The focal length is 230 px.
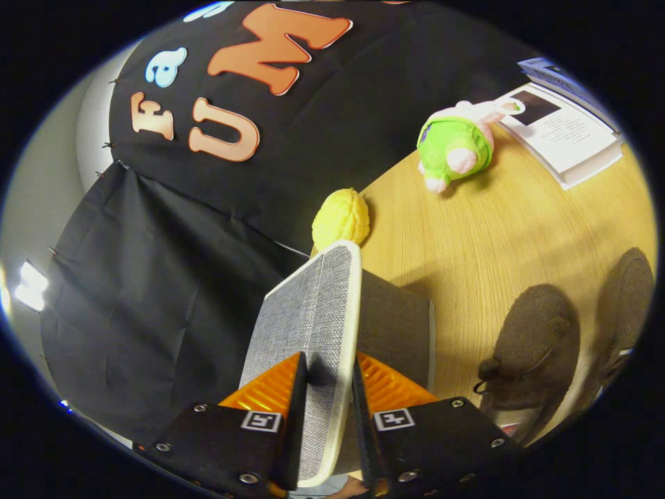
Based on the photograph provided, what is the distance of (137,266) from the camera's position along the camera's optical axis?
0.748 metres

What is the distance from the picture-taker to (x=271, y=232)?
3.592 feet

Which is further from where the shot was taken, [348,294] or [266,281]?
[266,281]

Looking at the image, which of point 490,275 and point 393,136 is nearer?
point 490,275

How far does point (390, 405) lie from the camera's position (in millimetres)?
72

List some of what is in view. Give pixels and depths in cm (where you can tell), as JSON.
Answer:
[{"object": "shoes", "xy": [533, 346]}, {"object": "box", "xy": [398, 326], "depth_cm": 21.1}, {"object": "lid", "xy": [312, 312], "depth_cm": 17.8}]

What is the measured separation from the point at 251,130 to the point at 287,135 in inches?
5.04

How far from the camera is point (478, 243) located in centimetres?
26.0

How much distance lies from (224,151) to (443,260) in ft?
2.674

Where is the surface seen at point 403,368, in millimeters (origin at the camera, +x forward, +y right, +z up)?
(186, 71, -132)

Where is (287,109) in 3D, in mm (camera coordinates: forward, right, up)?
(523, -126, 460)

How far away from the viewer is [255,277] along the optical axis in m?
0.992

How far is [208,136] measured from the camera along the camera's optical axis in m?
0.641

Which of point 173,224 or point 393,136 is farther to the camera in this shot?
point 173,224

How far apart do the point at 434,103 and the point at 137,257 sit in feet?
4.211

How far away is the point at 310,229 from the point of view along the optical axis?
1.017 meters

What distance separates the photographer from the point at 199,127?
602 millimetres

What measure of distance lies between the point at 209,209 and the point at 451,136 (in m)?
1.050
